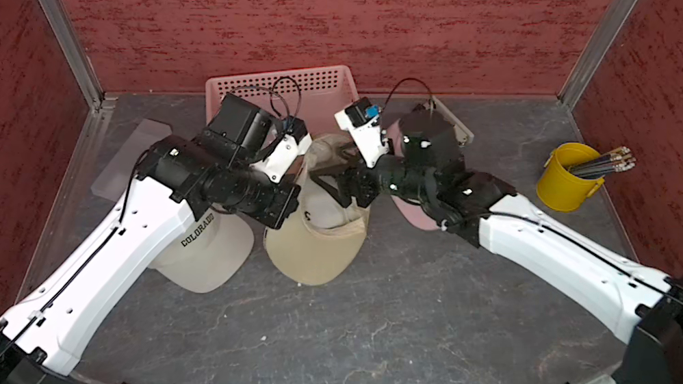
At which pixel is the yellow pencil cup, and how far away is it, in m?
(563, 189), 0.974 m
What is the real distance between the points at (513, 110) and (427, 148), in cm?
72.2
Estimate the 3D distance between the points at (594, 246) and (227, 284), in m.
0.624
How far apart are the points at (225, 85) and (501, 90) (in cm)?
69.7
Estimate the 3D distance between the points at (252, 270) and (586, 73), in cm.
90.8
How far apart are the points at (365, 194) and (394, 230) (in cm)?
33.2
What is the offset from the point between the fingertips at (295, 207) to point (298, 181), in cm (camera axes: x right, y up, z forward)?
0.5, 3.9, -1.4
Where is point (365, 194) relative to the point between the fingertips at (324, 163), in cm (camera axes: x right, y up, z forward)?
5.6, -4.0, -8.1
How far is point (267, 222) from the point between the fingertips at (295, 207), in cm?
10.7
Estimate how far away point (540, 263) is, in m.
0.527
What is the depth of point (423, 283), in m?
0.933
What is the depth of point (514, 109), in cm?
121.8
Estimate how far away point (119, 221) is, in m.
0.467
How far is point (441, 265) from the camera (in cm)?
95.5
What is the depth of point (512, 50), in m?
1.169
